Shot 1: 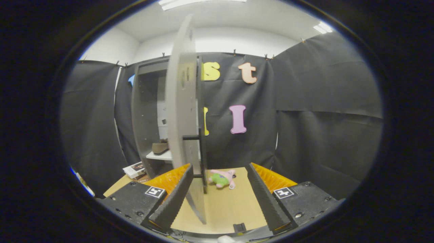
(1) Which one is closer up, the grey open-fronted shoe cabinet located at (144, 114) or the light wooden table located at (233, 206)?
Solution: light wooden table
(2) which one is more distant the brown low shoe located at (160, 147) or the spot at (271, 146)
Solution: spot at (271, 146)
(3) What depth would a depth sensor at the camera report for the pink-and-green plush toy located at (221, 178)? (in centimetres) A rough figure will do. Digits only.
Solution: 69
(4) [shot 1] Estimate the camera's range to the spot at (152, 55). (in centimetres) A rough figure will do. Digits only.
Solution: 87
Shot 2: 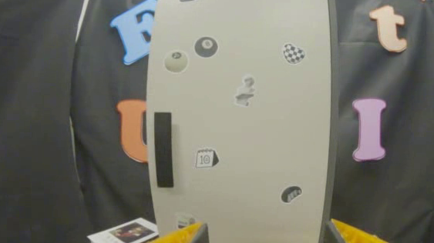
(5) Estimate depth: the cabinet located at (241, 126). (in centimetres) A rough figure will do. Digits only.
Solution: 41
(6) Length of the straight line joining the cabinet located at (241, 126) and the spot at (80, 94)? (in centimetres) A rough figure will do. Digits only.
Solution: 94
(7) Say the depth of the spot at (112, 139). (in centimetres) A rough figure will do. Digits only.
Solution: 103
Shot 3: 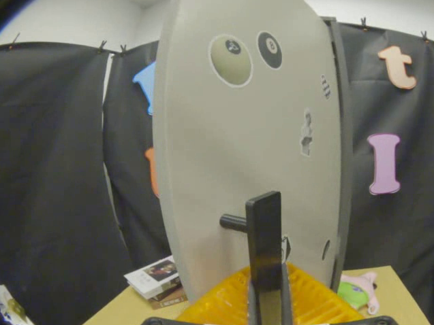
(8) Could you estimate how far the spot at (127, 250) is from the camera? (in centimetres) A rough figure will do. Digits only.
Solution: 107
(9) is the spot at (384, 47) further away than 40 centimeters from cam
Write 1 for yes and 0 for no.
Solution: 1
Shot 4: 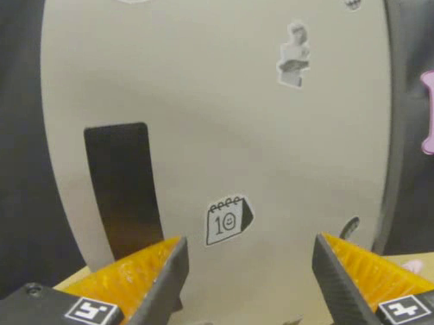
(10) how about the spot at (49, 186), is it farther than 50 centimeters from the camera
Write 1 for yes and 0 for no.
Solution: 1
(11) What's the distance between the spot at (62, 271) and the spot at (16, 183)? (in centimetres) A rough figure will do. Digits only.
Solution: 49
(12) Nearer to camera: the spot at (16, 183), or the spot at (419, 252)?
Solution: spot at (419, 252)
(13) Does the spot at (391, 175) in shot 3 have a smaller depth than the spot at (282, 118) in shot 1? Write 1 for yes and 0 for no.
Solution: 1
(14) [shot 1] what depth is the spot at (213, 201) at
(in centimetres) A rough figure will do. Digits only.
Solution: 55
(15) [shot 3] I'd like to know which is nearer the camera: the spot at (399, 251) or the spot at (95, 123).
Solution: spot at (399, 251)
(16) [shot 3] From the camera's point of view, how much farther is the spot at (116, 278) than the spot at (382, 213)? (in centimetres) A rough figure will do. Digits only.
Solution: 22
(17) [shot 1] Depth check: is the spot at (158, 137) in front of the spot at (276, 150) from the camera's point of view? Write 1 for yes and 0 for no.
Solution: 1
